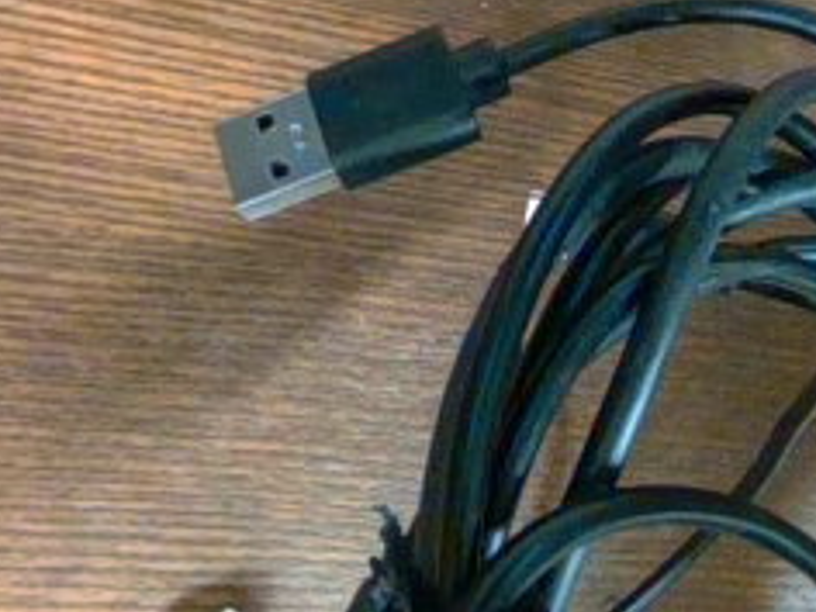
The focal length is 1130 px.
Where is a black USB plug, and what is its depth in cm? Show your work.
Pixel: (382, 115)
Edge pixels: (342, 64), (385, 174)
Apparent size = √((385 - 342)² + (174 - 64)²) = 118 px
Real size ≈ 1.5 cm
Depth = focal length × real size / apparent size = 1130 × 1.5 / 118 = 14.4 cm
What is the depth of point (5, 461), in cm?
17.7
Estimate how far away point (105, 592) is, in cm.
18.2
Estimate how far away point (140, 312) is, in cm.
18.7
